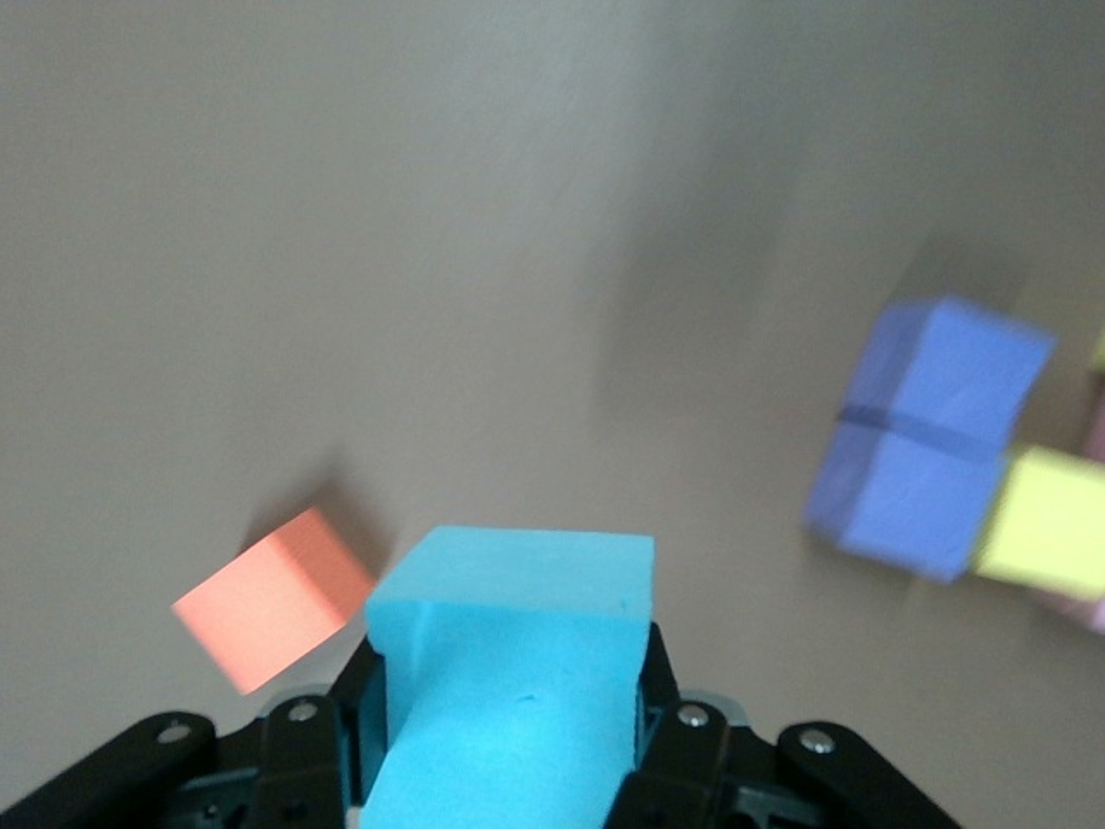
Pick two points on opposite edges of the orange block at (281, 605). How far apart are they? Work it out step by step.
True span ≈ 6.0 cm
Edge pixels: (243, 552), (313, 649)
Span in pixels = √((313 − 243)² + (649 − 552)²) = 120 px
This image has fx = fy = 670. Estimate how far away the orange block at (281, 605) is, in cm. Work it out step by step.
Depth = focal length × true span ÷ span in pixels = 670 × 6.0 ÷ 120 = 33.5 cm
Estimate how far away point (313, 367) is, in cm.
37.9
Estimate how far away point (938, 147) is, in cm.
35.7
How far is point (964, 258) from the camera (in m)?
0.36
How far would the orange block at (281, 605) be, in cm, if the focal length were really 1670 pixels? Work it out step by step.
Depth = focal length × true span ÷ span in pixels = 1670 × 6.0 ÷ 120 = 83.5 cm
